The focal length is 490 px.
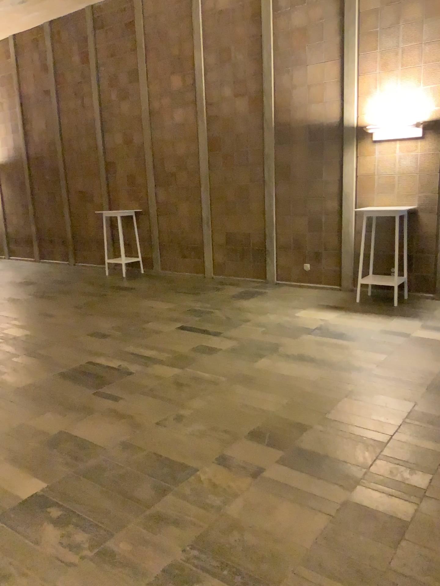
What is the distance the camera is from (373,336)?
4828mm

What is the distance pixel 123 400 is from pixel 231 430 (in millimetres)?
927

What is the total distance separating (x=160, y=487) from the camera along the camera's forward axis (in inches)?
99.3

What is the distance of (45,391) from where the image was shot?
378 centimetres

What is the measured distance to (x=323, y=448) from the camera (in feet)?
9.27

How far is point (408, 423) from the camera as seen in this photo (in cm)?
306

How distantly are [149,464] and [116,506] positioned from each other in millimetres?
368

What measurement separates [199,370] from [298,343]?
111cm

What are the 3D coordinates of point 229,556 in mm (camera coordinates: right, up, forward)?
(42, -1120, 2020)

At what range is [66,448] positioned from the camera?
2926 millimetres

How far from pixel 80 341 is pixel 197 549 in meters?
3.15

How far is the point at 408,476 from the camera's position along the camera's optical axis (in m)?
2.54

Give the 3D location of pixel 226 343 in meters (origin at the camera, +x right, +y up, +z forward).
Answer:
(0.08, -0.56, 4.77)

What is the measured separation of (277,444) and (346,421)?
0.53 m

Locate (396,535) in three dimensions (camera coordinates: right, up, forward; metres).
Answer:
(0.77, -1.08, 2.12)

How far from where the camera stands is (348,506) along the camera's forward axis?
7.63ft

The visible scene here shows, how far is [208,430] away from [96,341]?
85.3 inches

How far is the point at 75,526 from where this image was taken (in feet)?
7.37
